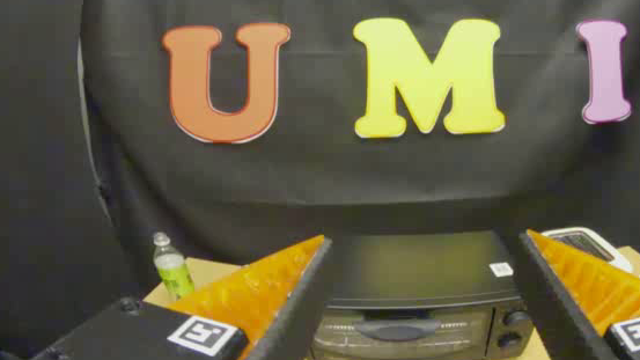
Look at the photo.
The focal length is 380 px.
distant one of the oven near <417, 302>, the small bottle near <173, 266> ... The small bottle.
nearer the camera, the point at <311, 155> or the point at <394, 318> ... The point at <394, 318>.
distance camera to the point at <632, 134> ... 73 centimetres.
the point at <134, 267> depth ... 98 centimetres.
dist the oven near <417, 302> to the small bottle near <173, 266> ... 42 centimetres.
